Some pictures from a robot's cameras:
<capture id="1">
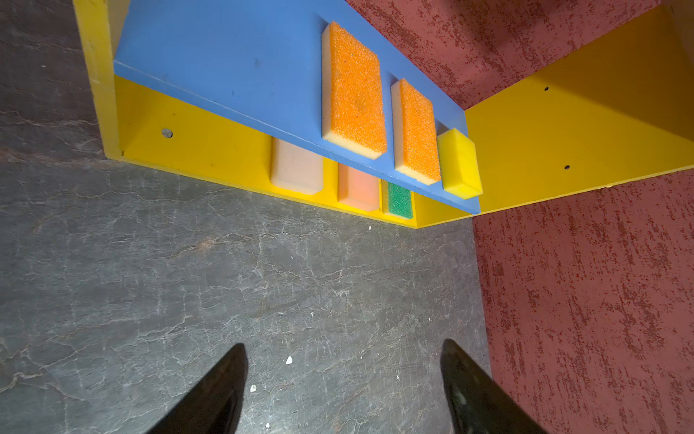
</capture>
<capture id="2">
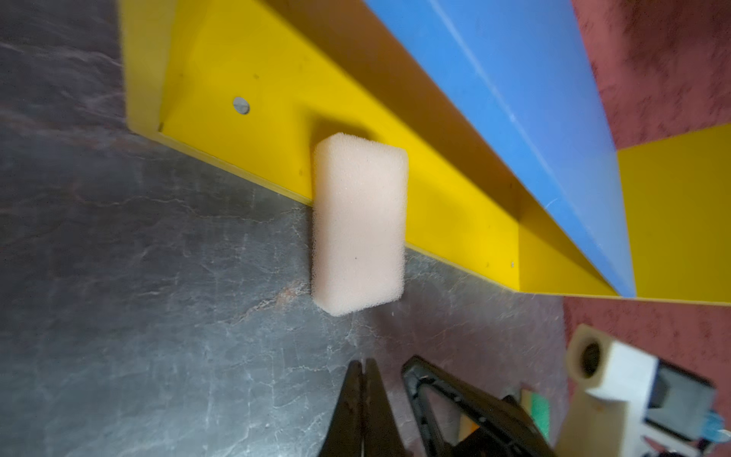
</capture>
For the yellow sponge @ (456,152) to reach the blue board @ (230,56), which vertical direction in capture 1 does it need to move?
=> up
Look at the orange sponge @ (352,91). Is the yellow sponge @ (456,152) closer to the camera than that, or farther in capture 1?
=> farther
